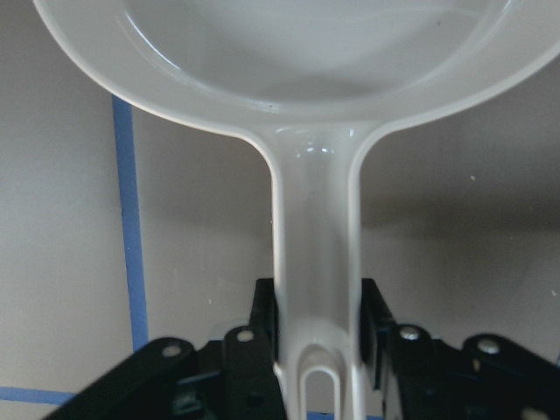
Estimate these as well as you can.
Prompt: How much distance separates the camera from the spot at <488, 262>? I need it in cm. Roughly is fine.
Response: Approximately 21 cm

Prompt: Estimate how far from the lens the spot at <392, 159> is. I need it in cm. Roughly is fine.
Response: Approximately 20 cm

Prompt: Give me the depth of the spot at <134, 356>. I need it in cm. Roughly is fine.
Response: Approximately 10 cm

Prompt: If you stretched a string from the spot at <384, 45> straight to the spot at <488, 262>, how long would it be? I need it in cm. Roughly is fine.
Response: Approximately 12 cm

